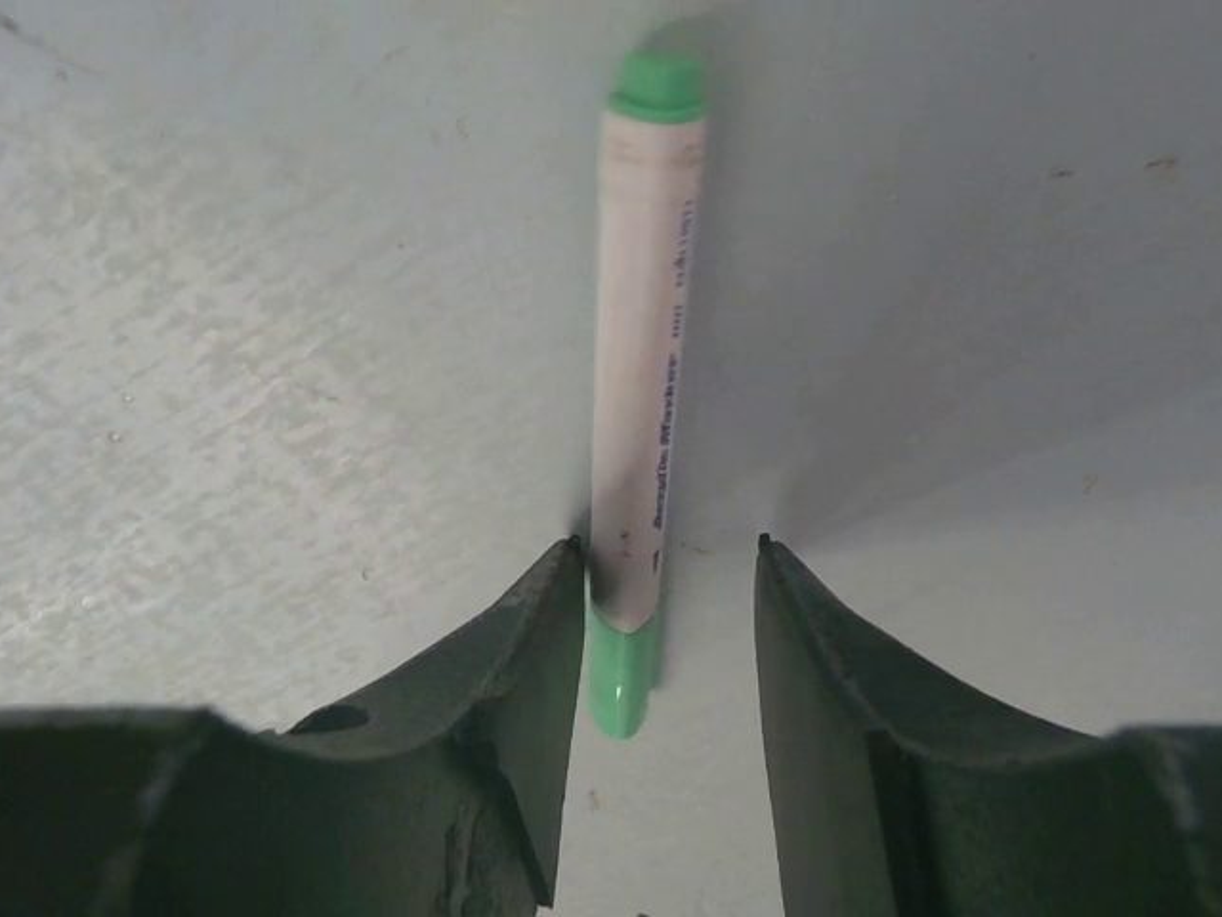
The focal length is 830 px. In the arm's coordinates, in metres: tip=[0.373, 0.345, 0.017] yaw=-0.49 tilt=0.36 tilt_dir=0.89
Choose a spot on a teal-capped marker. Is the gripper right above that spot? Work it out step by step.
Teal-capped marker: pixel (650, 167)
Spot straight below the gripper: (668, 551)
Offset right in the image ~ -0.004 m
Offset up in the image ~ 0.068 m
Image right, in the arm's axes = (cos(yaw), sin(yaw)) = (cos(-0.49), sin(-0.49)) = (0.882, -0.471)
Image up, in the arm's axes = (-sin(yaw), cos(yaw)) = (0.471, 0.882)
Move = offset right * image right + offset up * image up = -0.004 * (0.882, -0.471) + 0.068 * (0.471, 0.882) = (0.029, 0.062) m
Target = tip + move = (0.373, 0.345) + (0.029, 0.062) = (0.402, 0.407) m
Length of the move = sqrt(0.029**2 + 0.062**2) = 0.068 m
Lined up (within 0.02 m)? 0.068 >= 0.02, so no
